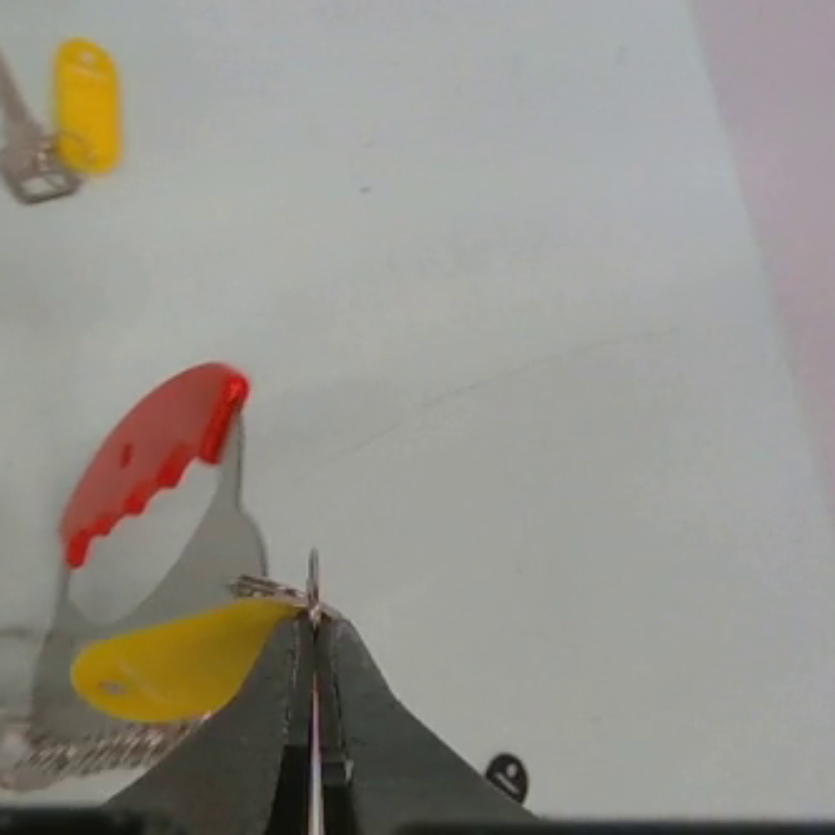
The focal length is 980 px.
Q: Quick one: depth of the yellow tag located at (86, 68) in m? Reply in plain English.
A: Depth: 0.328m.
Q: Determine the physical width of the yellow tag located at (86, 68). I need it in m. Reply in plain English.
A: Around 0.021m across.
